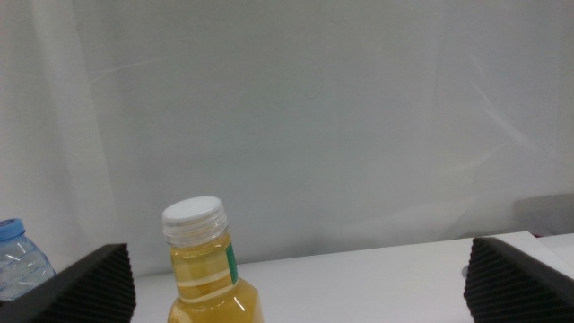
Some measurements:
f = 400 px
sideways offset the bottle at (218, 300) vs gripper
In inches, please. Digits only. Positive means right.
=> -1.9
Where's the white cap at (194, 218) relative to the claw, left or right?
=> left
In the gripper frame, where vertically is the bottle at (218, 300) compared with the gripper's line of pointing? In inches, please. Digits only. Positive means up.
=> -3.6
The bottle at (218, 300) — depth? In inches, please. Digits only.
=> 9.8
